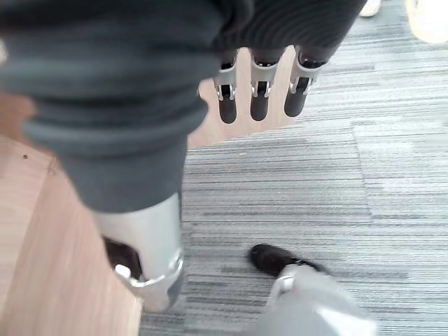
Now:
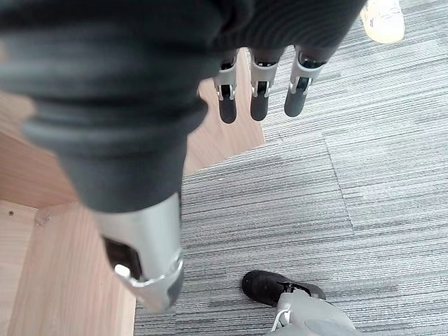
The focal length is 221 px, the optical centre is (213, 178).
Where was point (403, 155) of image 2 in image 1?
[427, 153]
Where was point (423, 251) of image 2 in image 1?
[435, 245]
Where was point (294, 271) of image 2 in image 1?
[308, 249]
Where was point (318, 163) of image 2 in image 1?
[344, 151]
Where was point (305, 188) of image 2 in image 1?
[328, 173]
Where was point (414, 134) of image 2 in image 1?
[443, 135]
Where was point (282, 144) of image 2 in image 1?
[309, 127]
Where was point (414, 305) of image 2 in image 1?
[422, 293]
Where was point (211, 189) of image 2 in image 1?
[232, 162]
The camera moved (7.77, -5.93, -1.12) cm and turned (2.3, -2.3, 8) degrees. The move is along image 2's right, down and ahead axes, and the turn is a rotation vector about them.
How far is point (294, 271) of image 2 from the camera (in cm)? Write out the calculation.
In image 1: (308, 249)
Lens distortion: small
Without the rotation = (308, 249) rotated by (-2.3, 2.3, -8) degrees = (330, 245)
Parallax in x = 330 - 294 = 36 px
Pixels from centre = 330 - 213 = 117 px
Depth = (focal length · move right - pixels from centre · move ahead) / parallax = (221 · 7.77 - 117 · (-1.12)) / 36 = (1717.17 - (-131.04)) / 36 = 1848.21 / 36 = 51.3 cm
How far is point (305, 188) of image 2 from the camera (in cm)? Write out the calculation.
In image 1: (328, 173)
Lens distortion: small
Without the rotation = (328, 173) rotated by (-2.3, 2.3, -8) degrees = (338, 165)
Parallax in x = 338 - 305 = 33 px
Pixels from centre = 338 - 213 = 125 px
Depth = (focal length · move right - pixels from centre · move ahead) / parallax = (221 · 7.77 - 125 · (-1.12)) / 33 = (1717.17 - (-140)) / 33 = 1857.17 / 33 = 56.3 cm
